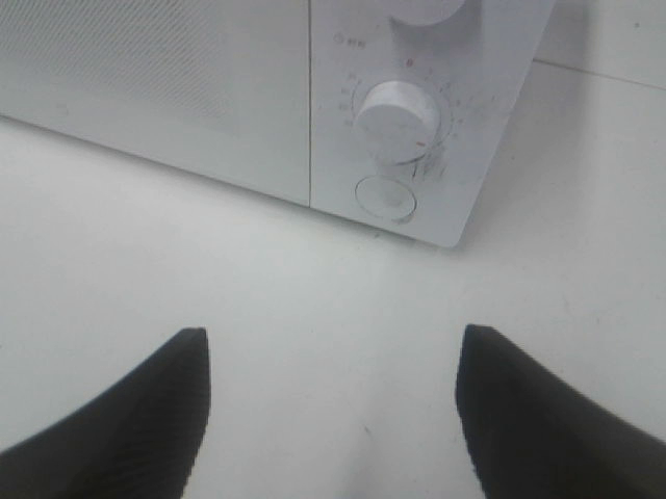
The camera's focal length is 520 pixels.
Input: Along the tool's pointing axis, how far past the tip is the button located at (385, 197)?
1: 18.1 cm
2: 34.5 cm
3: 5.0 cm
4: 9.5 cm
Output: 1
Input: So is the button located at (385, 197) left of the fingers, or right of them?
1: left
2: right
Output: 2
